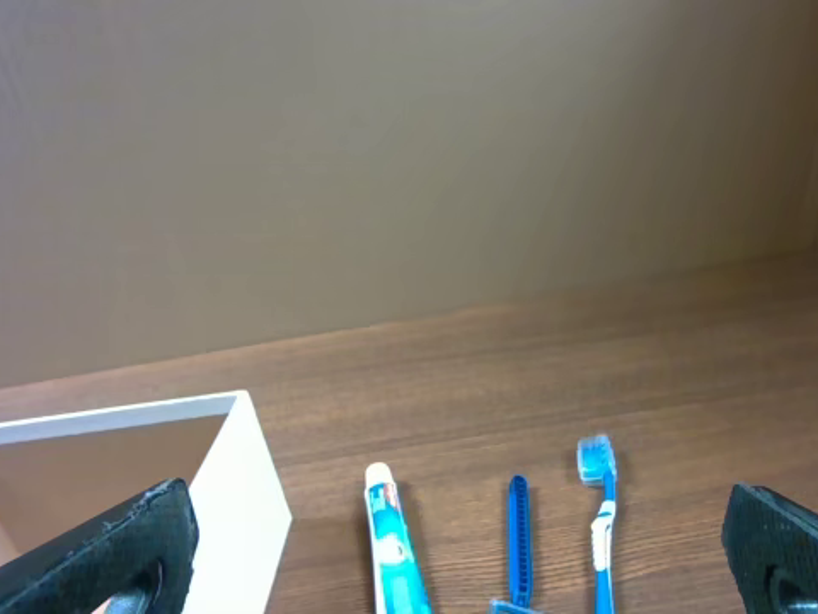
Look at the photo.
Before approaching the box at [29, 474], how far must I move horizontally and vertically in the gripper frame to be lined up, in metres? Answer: Left 0.268 m, down 0.158 m.
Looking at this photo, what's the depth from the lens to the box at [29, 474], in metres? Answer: 0.328 m.
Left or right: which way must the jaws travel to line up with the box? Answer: Left.
